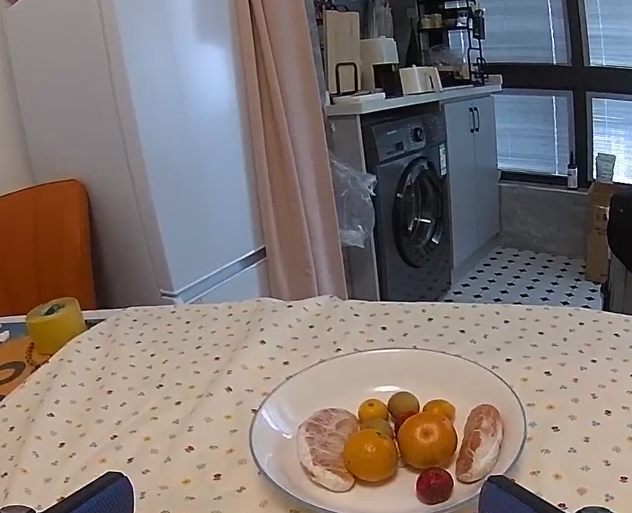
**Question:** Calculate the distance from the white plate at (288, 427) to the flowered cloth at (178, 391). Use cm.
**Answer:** About 16.2 centimetres apart.

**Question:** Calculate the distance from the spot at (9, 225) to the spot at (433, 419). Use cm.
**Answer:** About 129.5 centimetres apart.

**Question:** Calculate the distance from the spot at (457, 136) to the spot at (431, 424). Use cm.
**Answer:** About 215.0 centimetres apart.

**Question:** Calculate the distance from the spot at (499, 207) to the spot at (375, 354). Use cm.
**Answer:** About 256.5 centimetres apart.

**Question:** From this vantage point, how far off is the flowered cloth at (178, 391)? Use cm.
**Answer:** It's about 52.7 centimetres away.

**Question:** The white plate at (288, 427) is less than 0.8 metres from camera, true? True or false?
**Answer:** True.

